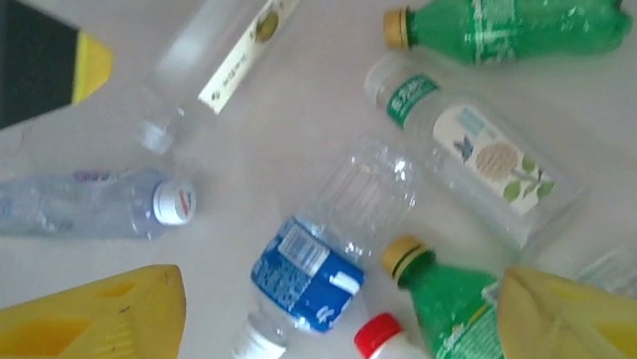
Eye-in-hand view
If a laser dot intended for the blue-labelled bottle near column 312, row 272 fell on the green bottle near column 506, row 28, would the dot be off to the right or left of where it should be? right
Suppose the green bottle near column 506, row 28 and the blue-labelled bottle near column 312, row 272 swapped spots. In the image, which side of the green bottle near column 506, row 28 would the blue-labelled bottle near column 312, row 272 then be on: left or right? right
